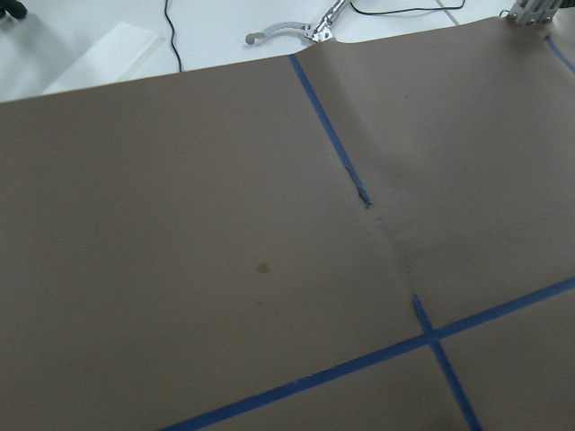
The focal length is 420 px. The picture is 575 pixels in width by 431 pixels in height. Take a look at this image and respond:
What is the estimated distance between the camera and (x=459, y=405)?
36.0 centimetres

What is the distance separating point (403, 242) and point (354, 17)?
510mm

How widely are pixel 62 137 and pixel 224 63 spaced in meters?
0.316

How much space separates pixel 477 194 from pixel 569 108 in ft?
0.724

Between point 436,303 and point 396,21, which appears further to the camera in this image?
point 396,21

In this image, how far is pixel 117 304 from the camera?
375 millimetres

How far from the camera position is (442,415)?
355mm

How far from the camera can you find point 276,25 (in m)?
0.734

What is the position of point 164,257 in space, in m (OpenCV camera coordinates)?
(-0.118, 0.038, 0.401)

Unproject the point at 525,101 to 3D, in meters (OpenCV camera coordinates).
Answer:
(0.317, -0.157, 0.558)

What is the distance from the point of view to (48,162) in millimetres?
441

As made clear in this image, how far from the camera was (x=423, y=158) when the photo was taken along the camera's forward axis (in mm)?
493

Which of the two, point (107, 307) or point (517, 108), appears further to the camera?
point (517, 108)

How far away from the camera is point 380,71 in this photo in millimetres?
560

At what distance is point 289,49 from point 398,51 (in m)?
0.208

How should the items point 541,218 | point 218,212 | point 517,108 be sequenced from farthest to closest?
point 517,108 > point 541,218 > point 218,212

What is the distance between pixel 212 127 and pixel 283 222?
0.147 meters

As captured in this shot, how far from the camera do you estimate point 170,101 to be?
50.0 centimetres

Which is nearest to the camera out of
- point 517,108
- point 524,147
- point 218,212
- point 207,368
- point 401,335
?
point 207,368

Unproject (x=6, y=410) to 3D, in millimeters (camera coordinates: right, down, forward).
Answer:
(-220, 151, 325)

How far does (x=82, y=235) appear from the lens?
1.326 ft

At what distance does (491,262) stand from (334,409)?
22.3 cm

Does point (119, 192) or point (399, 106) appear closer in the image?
point (119, 192)
